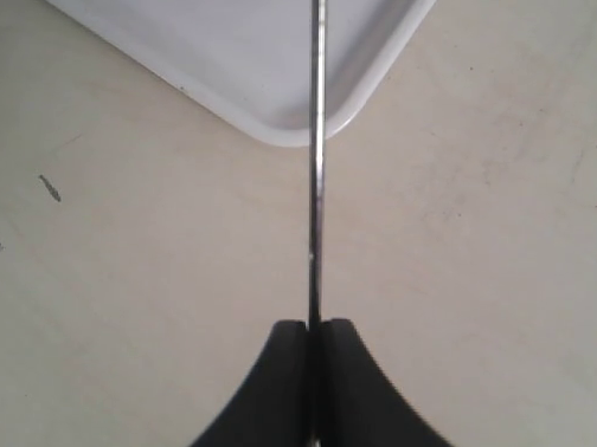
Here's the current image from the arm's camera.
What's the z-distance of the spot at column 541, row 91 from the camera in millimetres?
221
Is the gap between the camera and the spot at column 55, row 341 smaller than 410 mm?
Yes.
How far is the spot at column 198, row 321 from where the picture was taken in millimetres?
233
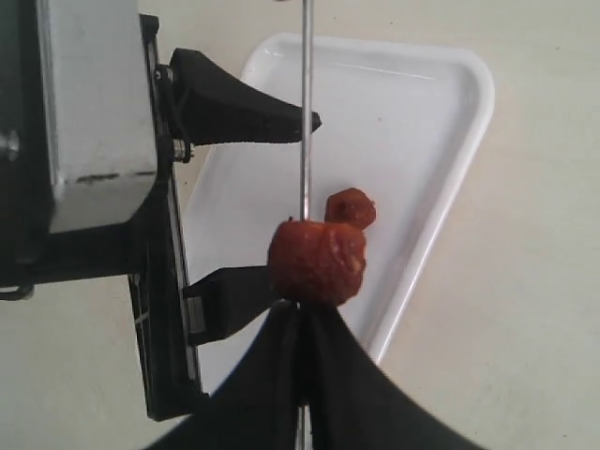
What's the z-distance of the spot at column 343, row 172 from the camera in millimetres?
263
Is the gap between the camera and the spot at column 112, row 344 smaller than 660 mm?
Yes.
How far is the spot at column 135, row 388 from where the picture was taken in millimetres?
353
